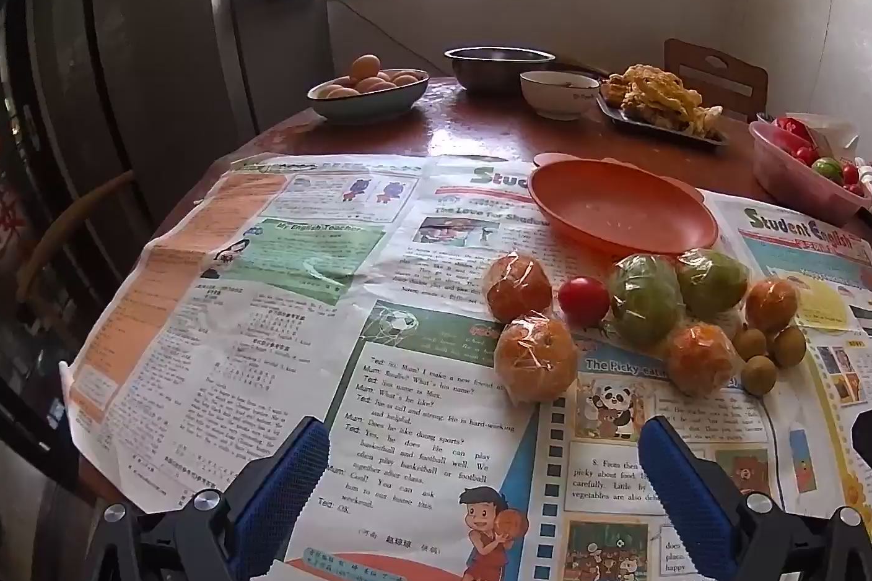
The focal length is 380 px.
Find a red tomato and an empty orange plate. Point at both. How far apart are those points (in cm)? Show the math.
Red tomato: at (583, 299), depth ≈ 20.8 cm
Empty orange plate: at (619, 208), depth ≈ 30.7 cm
Offset in the image plane ≈ 10.5 cm
Depth offset = 30.7 − 20.8 = 9.9 cm
Straight-line distance = √(offset in the image plane² + depth offset²) = √(10.5² + 9.9²) = 14.4 cm
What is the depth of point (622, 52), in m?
1.059
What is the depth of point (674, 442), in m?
0.089
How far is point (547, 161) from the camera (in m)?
0.317
